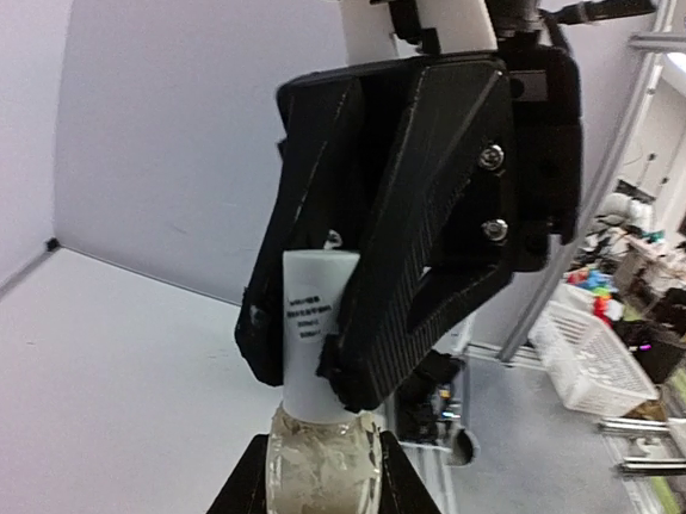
Operator: Estimate how far point [623, 354] lies from point [133, 446] in the physical scene. Give it in cm.
Robot: 107.2 cm
Operator: Distance from camera to point [623, 354] minus distance to the point @ [319, 487]: what is it? Give it in cm.
Robot: 79.0 cm
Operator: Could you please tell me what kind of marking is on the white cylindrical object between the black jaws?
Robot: Small lines of dark printed text
Operator: how far is it the point @ [319, 487] to the white basket @ [593, 361]
Give it in cm.
Robot: 115.2 cm
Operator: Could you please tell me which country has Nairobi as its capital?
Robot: Kenya
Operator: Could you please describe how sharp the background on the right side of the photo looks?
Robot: The background on the right looks blurry and out of focus.
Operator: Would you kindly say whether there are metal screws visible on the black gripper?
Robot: Yes, there are.
